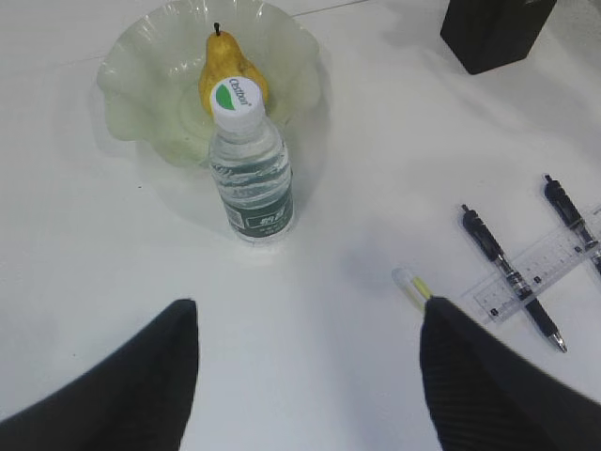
1. In the frame, are the jaws right or left of the plate near x=131, y=90?
right
2. Consider the plate near x=131, y=90. Is the pear near x=228, y=68 to its right or its left in the image?
right
3. Is it true that advancing the gripper 200 mm would make its fingertips overshoot the plate near x=131, y=90?
no
